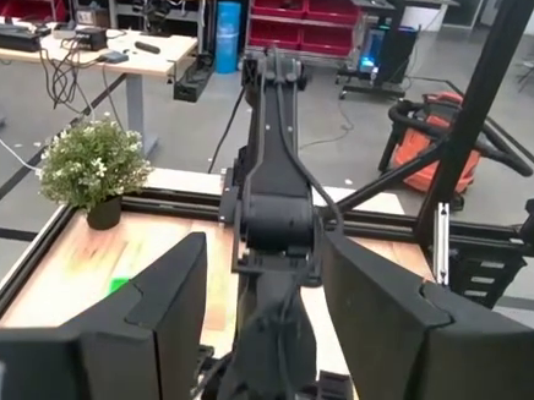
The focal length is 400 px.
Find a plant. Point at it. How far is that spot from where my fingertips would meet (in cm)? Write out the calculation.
Where the fingertips would meet: at (266, 252), depth ~ 11.0 cm
Plant: at (97, 166), depth ~ 67.3 cm
Ahead = object depth - fingertip depth = 67.3 - 11.0 = 56.3 cm
Right of the fingertips ~ -23.5 cm
Down from the fingertips ~ -4.7 cm
Total distance = sqrt(ahead**2 + right**2 + down**2) = sqrt(56.3**2 + (-23.5)**2 + (-4.7)**2) = 61.2 cm
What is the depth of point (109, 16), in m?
4.66
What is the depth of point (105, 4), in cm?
472.8
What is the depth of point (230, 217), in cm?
83.1
